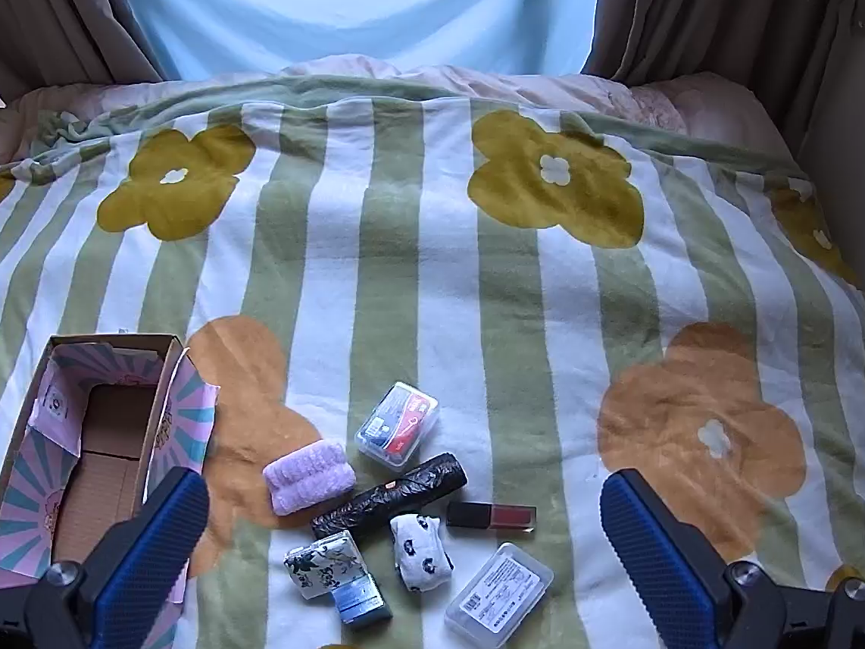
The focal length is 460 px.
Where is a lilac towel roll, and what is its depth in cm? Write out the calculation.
Location: (309, 477)
Edges: (298, 449), (318, 503)
Span in pixels = √((318 − 298)² + (503 − 449)²) = 58 px
Actual span ≈ 5.2 cm
Distance = focal length × actual span / span in pixels = 460 × 5.2 / 58 = 41.2 cm
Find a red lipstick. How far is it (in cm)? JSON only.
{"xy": [493, 516], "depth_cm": 39.4}
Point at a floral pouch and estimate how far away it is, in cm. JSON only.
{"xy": [324, 564], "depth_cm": 35.9}
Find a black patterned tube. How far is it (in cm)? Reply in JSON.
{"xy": [391, 496], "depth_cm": 40.0}
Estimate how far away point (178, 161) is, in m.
0.647
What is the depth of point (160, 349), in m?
0.402
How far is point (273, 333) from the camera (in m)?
0.512
